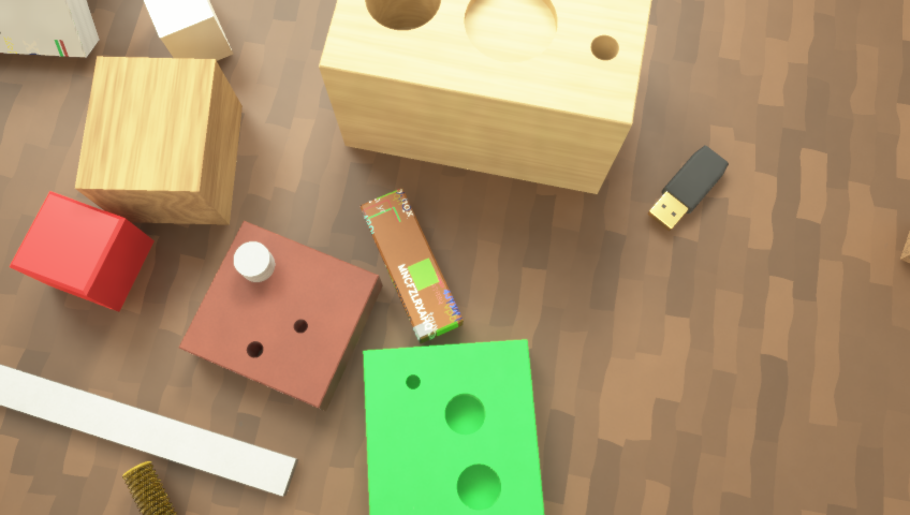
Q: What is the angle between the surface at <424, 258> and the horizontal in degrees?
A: 0
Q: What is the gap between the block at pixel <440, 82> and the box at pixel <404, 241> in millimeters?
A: 18
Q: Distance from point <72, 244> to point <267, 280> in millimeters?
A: 75
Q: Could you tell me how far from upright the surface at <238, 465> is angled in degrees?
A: 90
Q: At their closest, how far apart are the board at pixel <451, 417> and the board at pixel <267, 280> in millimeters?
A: 7
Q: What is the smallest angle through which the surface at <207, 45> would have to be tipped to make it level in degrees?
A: 90
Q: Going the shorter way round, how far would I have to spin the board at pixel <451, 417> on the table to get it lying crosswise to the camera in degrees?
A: 86
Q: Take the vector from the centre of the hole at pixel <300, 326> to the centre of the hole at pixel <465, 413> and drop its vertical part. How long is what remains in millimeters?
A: 73
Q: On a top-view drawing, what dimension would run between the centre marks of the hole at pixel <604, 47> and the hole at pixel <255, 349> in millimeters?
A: 166
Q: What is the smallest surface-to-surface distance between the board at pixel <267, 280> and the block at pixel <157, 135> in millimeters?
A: 12
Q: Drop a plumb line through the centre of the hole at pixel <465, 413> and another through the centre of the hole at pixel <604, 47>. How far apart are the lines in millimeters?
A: 135
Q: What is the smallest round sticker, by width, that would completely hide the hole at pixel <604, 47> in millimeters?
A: 10
